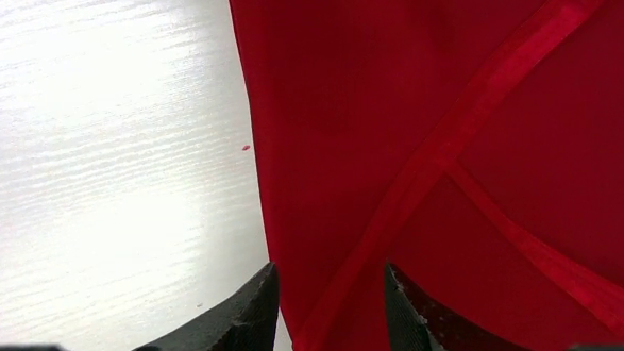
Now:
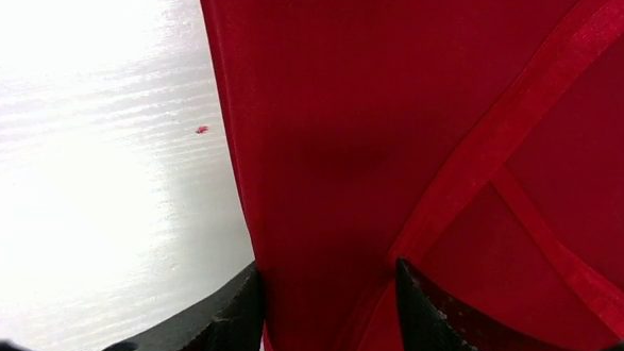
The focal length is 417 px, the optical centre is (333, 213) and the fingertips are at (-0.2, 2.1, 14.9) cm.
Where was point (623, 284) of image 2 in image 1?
[565, 250]
